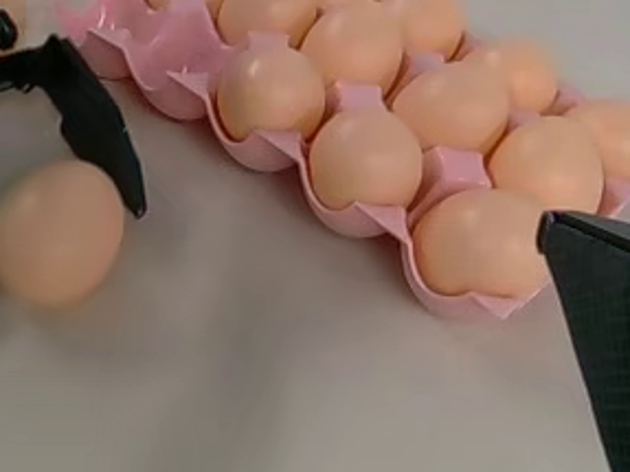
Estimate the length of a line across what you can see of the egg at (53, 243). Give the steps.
Physical size ≈ 4.5 cm
Endpoints: (53, 163), (53, 306)
Size in the image = 306 - 163 = 143 px
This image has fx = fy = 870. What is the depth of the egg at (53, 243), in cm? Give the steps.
Depth = focal length · physical size / size in the image = 870 · 4.5 / 143 = 27.4 cm
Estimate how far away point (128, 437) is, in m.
0.245
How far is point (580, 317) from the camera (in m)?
0.096
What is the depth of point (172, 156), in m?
0.358
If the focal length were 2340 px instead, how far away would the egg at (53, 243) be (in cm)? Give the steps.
Depth = focal length · physical size / size in the image = 2340 · 4.5 / 143 = 73.6 cm
